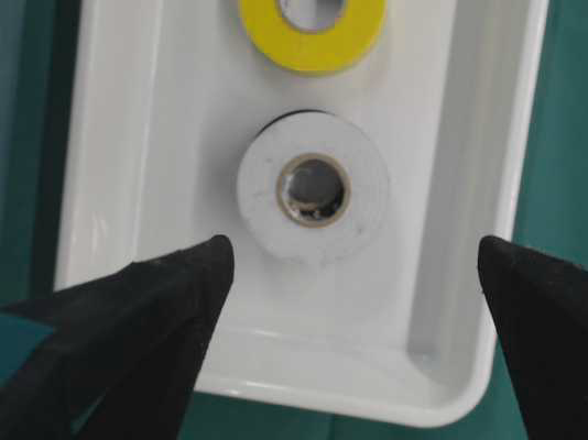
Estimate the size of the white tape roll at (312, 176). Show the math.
True size ≈ 7.5 cm
Edges: (276, 121), (349, 255)
Size in the image = √((349 − 276)² + (255 − 121)²) = 153 px
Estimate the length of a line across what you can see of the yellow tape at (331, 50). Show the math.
True size ≈ 7.2 cm
Edges: (241, 19), (382, 19)
Size in the image = 382 − 241 = 141 px
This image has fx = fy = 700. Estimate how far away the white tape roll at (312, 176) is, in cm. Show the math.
Depth = focal length × true size / size in the image = 700 × 7.5 / 153 = 34.3 cm
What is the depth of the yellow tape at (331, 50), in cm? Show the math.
Depth = focal length × true size / size in the image = 700 × 7.2 / 141 = 35.7 cm
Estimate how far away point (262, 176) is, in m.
0.346
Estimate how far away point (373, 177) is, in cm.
34.4
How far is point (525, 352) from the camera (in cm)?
13.9
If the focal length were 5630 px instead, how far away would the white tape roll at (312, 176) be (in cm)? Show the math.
Depth = focal length × true size / size in the image = 5630 × 7.5 / 153 = 276.0 cm
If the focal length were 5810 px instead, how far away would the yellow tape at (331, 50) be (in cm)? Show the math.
Depth = focal length × true size / size in the image = 5810 × 7.2 / 141 = 296.7 cm
